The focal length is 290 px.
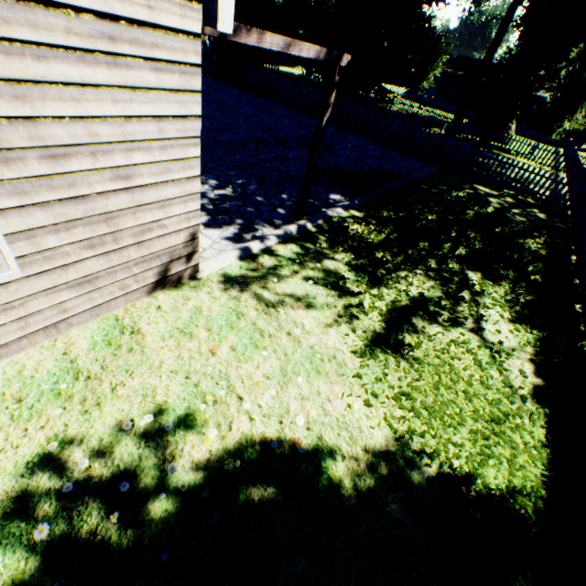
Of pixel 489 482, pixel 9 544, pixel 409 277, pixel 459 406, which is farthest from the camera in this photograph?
pixel 409 277

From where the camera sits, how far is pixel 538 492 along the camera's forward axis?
10.7ft

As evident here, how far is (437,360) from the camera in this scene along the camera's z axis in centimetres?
449

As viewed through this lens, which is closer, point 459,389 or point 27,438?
point 27,438

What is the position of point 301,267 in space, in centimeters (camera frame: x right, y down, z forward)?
(17, -48, 562)

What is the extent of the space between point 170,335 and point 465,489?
3860 millimetres

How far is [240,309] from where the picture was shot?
4453 millimetres

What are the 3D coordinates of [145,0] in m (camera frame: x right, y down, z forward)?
(-1.23, -2.43, 2.44)

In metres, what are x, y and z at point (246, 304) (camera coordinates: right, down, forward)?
(-0.72, 0.18, 4.57)

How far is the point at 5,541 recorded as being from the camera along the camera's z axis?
2.18 metres

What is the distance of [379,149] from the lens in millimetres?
14773

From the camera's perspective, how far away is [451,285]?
249 inches

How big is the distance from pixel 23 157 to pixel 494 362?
21.0ft

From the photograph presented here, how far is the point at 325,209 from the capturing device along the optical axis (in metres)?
7.90

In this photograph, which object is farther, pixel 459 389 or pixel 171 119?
pixel 459 389

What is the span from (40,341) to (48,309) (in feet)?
1.46

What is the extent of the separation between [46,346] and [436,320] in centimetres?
576

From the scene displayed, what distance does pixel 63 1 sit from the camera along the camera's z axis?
6.86 feet

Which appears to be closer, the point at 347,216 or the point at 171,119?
the point at 171,119

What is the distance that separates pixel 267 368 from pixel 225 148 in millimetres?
8649

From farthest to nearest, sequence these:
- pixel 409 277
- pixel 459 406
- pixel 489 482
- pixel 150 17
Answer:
1. pixel 409 277
2. pixel 459 406
3. pixel 489 482
4. pixel 150 17

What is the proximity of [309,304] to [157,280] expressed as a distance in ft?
7.70

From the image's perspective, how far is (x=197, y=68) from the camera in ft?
10.0
